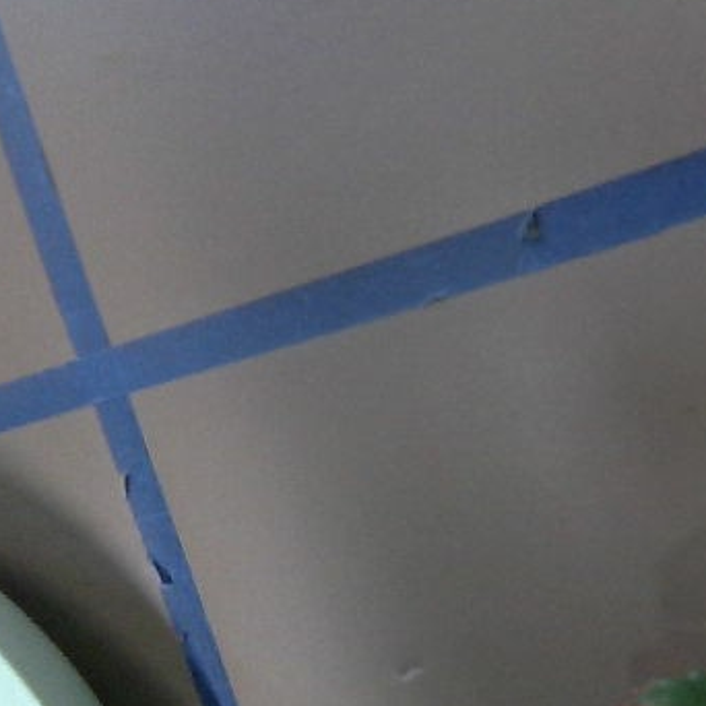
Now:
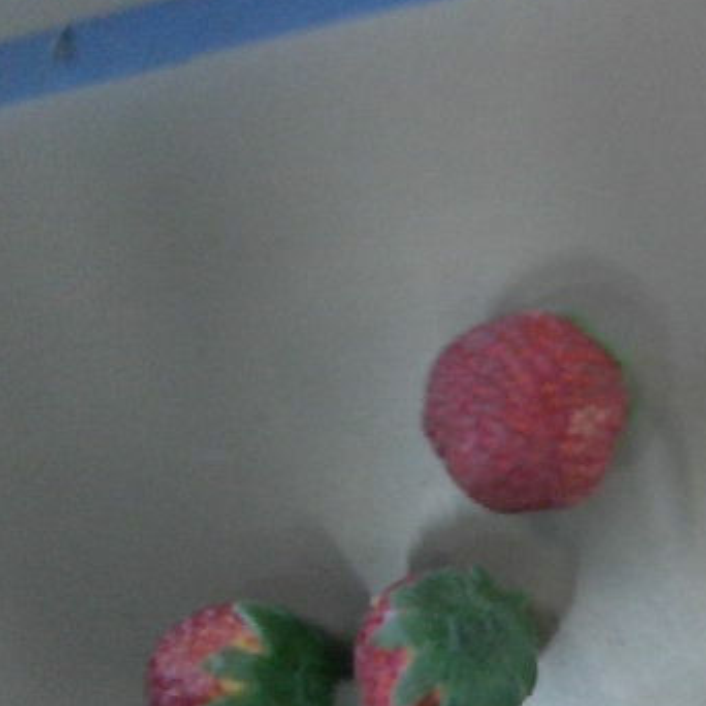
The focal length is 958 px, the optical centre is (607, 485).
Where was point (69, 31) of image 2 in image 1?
[537, 216]
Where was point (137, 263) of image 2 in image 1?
[607, 438]
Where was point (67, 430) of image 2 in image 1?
[534, 605]
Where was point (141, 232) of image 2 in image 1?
[611, 407]
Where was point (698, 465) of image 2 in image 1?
out of view
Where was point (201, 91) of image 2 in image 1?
[676, 262]
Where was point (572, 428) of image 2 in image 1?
out of view
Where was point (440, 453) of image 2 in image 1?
out of view
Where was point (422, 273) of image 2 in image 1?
out of view
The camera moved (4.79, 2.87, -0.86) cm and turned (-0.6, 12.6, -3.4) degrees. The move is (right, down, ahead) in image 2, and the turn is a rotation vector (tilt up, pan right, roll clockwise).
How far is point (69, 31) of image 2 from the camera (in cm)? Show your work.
Same point in image 1: (537, 216)
Lens distortion: small
With the camera's turn undone = (537, 216) rotated by (0.6, -12.6, 3.4) degrees = (335, 184)
Shift in x = 335 - 69 = 266 px
Pixels from centre = 335 - 607 = -272 px
Depth = (focal length * move right - pixels from centre * move ahead) / shift = (958 * 4.79 - (-272) * (-0.86)) / 266 = (4588.82 - 233.92) / 266 = 4354.9 / 266 = 16.4 cm
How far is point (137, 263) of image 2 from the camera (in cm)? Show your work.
Same point in image 1: (607, 438)
Lens distortion: small
With the camera's turn undone = (607, 438) rotated by (0.6, -12.6, 3.4) degrees = (396, 420)
Shift in x = 396 - 137 = 259 px
Pixels from centre = 396 - 607 = -211 px
Depth = (focal length * move right - pixels from centre * move ahead) / shift = (958 * 4.79 - (-211) * (-0.86)) / 259 = (4588.82 - 181.46) / 259 = 4407.36 / 259 = 17.0 cm
